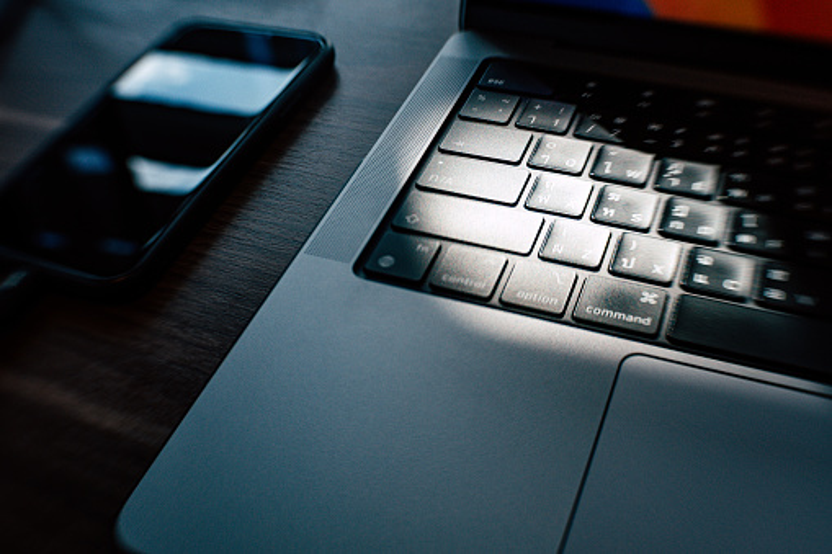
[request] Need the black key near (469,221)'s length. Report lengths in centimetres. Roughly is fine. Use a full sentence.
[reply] Tip to tip, the black key near (469,221) measures about 4 cm.
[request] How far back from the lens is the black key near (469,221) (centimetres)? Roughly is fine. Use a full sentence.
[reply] The distance from the camera to the black key near (469,221) comes out to 25 cm.
